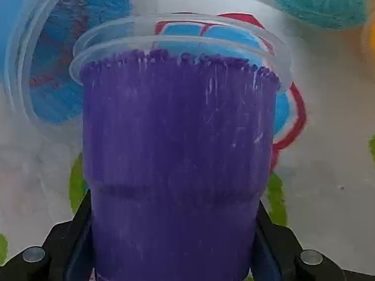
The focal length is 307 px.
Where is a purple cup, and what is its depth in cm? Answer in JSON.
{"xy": [177, 168], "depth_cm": 7.3}
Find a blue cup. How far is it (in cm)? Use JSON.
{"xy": [27, 33], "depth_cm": 8.3}
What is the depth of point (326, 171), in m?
0.137
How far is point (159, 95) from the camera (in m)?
0.073
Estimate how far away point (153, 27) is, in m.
0.156
